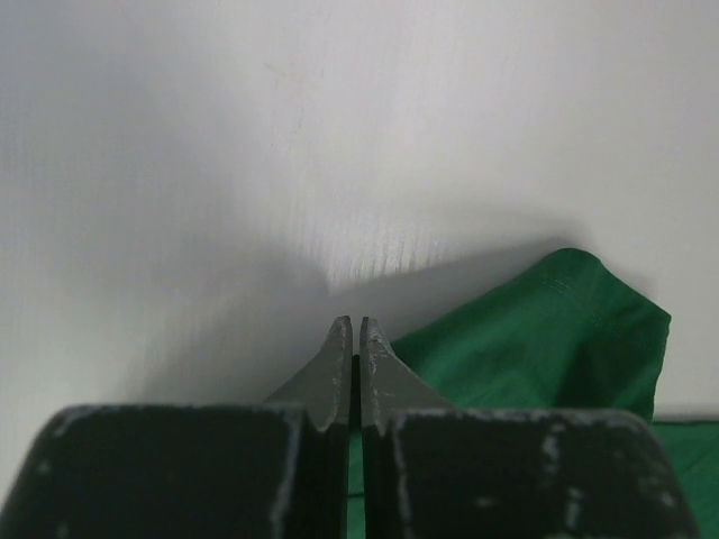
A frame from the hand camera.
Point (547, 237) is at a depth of 20 cm.
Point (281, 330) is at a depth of 17 cm.
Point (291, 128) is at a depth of 16 cm.
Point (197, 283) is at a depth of 16 cm.
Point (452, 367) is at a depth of 17 cm.
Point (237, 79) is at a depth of 15 cm.
